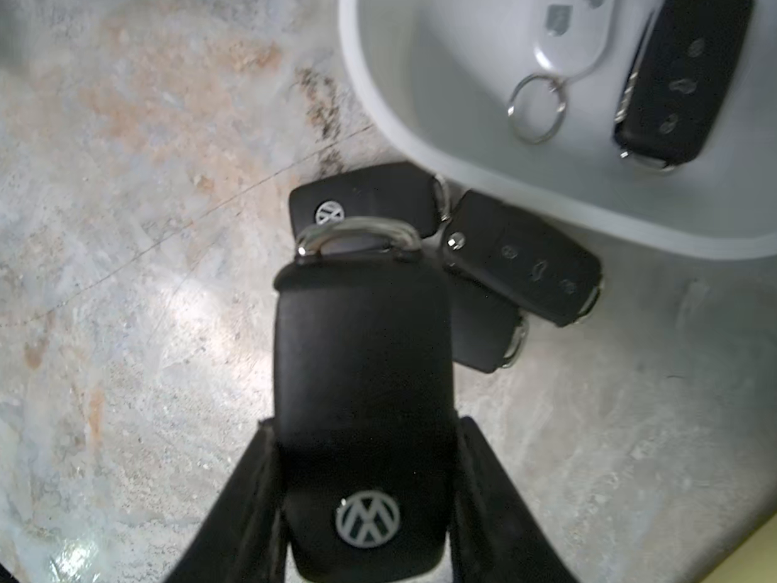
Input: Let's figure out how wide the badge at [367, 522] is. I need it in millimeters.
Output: 12 mm
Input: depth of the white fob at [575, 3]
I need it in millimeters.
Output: 177 mm
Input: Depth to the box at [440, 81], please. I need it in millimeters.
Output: 191 mm
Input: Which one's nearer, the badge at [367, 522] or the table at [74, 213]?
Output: the badge
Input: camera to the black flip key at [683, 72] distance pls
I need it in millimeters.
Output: 167 mm
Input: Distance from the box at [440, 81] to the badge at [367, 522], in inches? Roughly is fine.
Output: 7 in
